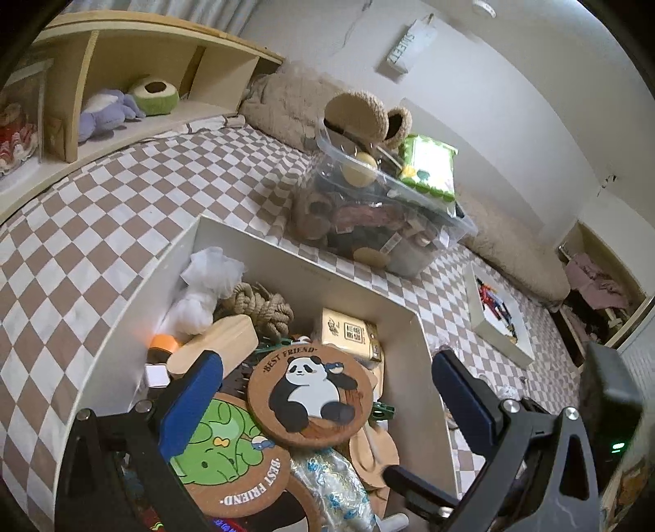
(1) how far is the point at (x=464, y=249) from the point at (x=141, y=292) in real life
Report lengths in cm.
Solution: My estimate is 110.5 centimetres.
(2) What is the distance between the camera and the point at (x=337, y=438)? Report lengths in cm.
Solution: It's 14.8 centimetres away.
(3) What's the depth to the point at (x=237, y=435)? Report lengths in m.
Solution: Looks like 0.136 metres.
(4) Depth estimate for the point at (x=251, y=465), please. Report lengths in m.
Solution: Estimated at 0.119 metres.
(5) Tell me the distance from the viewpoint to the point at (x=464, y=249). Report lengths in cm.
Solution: About 95.9 centimetres.
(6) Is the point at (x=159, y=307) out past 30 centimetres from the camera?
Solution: no
